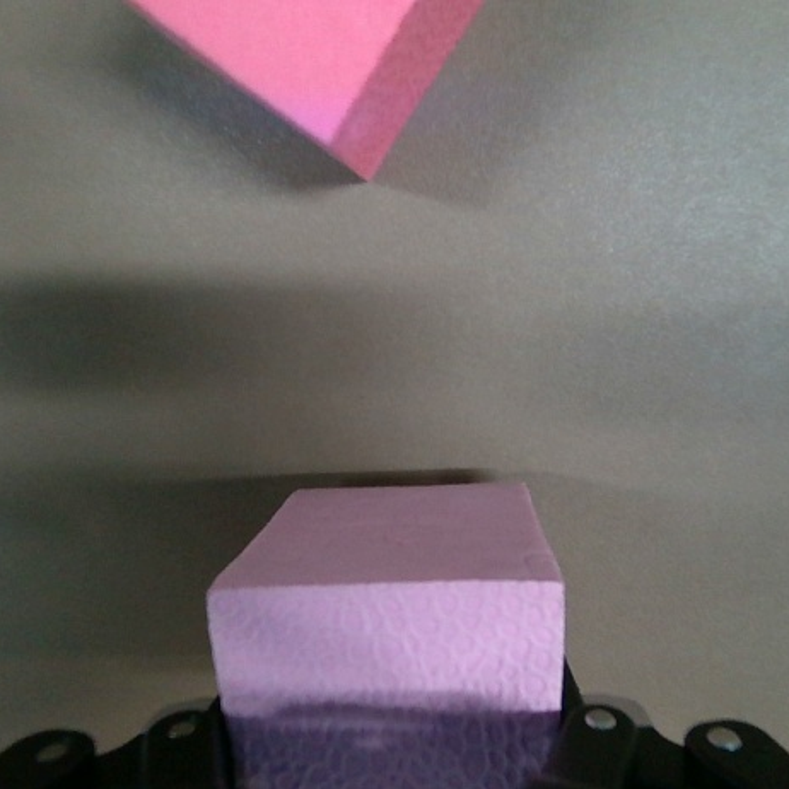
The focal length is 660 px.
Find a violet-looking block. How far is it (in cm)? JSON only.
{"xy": [386, 624], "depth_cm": 11.0}
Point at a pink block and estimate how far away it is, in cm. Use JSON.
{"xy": [344, 67], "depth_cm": 11.3}
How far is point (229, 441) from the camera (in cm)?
18.9
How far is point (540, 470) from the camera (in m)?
0.190
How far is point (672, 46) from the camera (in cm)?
16.5
